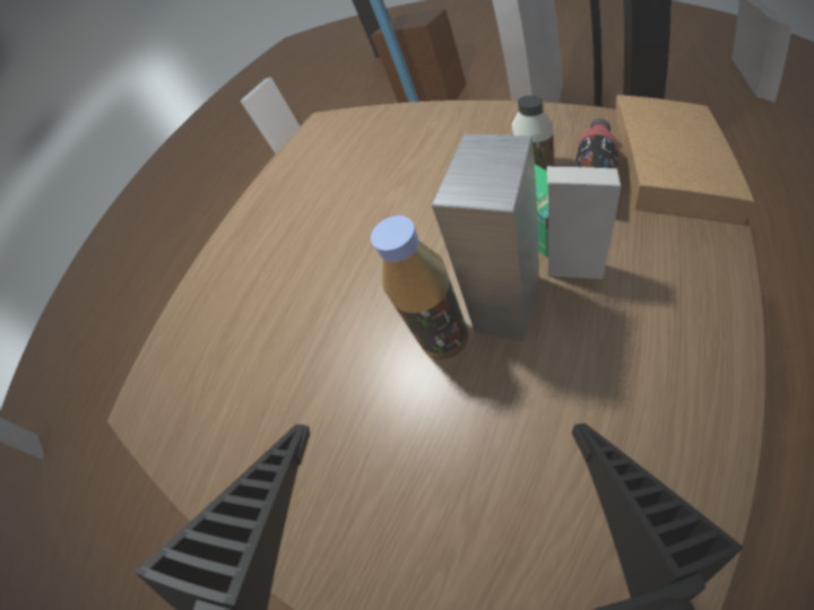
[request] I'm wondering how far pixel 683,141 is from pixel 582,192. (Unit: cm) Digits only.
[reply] 27.1
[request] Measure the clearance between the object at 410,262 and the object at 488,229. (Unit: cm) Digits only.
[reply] 0.6
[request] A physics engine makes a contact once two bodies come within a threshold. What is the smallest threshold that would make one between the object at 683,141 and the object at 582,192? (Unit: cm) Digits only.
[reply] 9.7
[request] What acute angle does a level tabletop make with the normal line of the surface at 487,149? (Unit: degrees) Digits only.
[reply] 90
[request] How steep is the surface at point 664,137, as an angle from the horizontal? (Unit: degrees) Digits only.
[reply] 0
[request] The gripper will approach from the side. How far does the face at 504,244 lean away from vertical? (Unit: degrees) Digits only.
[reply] 0
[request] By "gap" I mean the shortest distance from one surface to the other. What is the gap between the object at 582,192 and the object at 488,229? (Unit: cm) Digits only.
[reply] 0.9
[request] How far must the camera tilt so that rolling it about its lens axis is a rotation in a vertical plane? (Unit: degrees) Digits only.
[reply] 54
